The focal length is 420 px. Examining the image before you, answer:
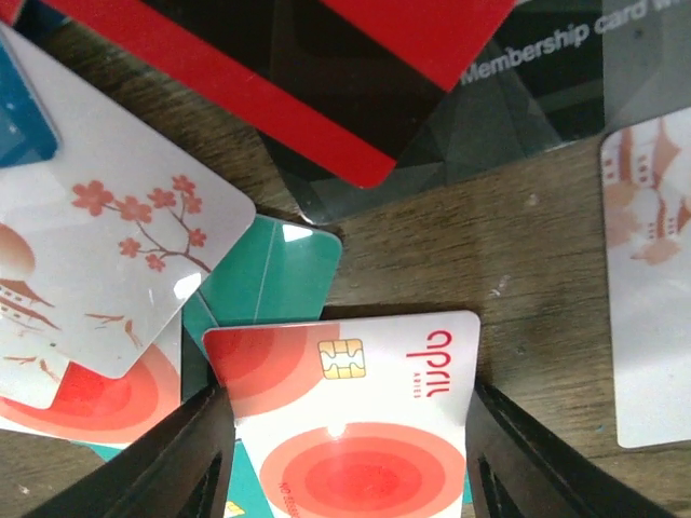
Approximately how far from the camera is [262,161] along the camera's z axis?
6.3 centimetres

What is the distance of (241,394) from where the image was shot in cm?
9.2

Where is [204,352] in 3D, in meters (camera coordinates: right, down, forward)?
(-0.028, 0.019, 0.086)

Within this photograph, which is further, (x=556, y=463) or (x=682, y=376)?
(x=682, y=376)

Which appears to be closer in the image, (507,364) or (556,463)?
(556,463)

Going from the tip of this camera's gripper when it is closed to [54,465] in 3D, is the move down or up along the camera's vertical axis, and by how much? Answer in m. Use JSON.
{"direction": "down", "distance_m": 0.027}

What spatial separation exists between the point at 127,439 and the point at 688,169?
0.128m

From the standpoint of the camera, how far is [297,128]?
55mm

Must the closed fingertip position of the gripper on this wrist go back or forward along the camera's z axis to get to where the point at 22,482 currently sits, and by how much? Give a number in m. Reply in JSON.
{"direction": "forward", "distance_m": 0.036}

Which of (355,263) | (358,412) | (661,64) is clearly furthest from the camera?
(358,412)

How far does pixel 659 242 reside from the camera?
68mm

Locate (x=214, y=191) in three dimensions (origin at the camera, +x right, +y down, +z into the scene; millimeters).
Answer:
(-19, -10, 61)

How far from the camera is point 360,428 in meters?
0.098

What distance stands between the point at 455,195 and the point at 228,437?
2.77 inches

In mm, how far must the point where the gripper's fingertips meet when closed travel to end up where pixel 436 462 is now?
29

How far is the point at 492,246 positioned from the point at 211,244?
1.82 inches

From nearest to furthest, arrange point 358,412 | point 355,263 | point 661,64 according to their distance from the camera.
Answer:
point 661,64, point 355,263, point 358,412

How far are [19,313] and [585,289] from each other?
0.340 feet

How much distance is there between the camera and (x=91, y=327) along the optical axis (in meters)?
0.079

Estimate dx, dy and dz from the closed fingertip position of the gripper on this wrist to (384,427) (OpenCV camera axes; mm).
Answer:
(8, 5, 3)

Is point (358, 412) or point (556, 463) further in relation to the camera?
point (358, 412)

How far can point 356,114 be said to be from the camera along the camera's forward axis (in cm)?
5.4

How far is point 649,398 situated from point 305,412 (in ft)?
0.251

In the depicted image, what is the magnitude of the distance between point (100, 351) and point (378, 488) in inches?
3.06

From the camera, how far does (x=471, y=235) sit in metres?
0.069

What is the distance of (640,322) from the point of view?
7.8 cm

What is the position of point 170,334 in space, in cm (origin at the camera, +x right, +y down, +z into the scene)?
(-3.3, 1.4, 8.1)
